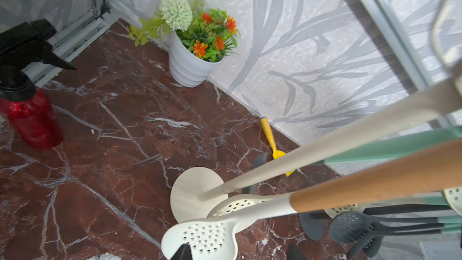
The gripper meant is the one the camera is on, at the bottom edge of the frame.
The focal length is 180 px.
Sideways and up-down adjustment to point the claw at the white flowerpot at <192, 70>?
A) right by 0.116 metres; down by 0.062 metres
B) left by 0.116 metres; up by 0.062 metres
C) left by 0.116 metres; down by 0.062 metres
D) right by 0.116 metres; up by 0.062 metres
B)
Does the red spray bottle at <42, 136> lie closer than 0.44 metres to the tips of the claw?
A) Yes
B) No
A)
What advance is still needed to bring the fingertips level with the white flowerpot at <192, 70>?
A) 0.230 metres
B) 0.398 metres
B)
